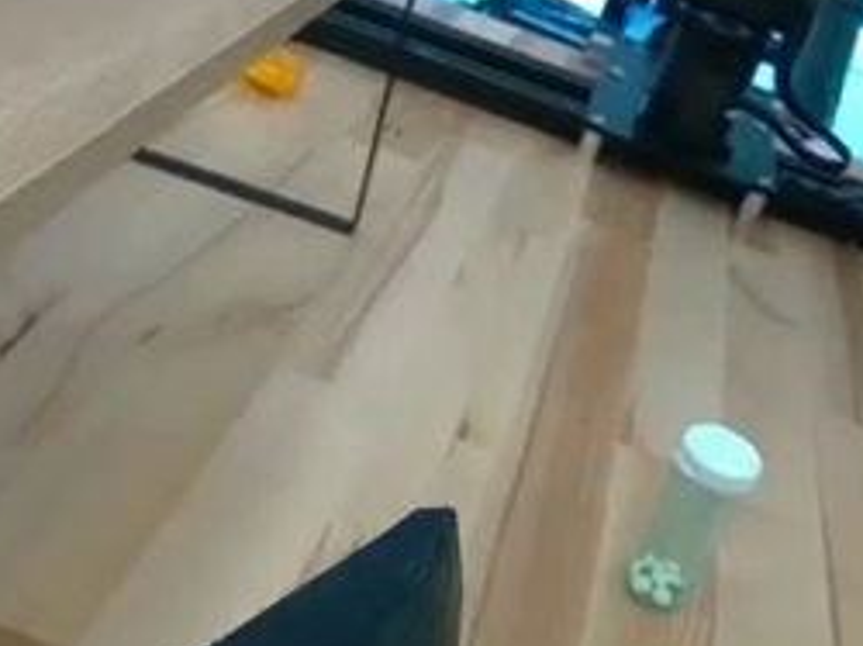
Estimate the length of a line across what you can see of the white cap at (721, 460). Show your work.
True span ≈ 2.7 cm
Edges: (680, 439), (757, 478)
Span in the image = √((757 - 680)² + (478 - 439)²) = 86 px
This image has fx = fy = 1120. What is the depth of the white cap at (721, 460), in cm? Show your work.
Distance from the camera = focal length · true span / span in the image = 1120 · 2.7 / 86 = 35.2 cm
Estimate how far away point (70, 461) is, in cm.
34.3
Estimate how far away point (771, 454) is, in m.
0.484
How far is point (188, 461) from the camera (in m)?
0.360
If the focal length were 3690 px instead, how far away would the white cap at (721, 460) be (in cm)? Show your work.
Distance from the camera = focal length · true span / span in the image = 3690 · 2.7 / 86 = 115.8 cm
